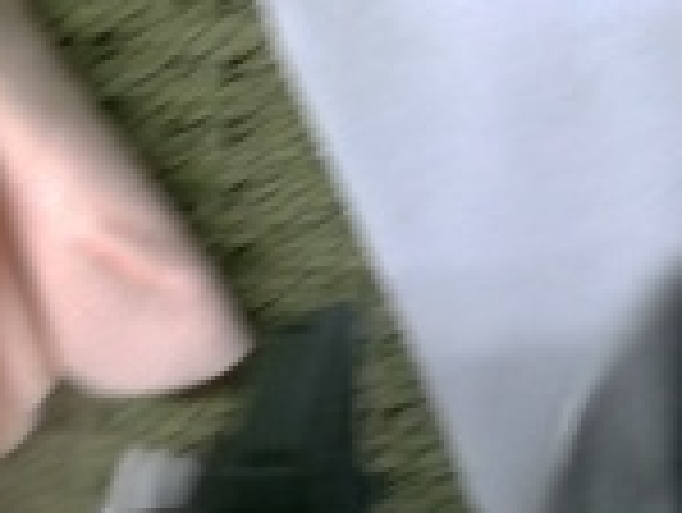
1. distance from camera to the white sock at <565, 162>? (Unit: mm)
138
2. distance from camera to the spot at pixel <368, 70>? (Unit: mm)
152
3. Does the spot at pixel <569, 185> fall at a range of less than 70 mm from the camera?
no
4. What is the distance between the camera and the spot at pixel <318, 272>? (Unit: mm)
160
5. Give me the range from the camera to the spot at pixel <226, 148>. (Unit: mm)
167
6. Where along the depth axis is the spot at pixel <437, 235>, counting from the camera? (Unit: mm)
149
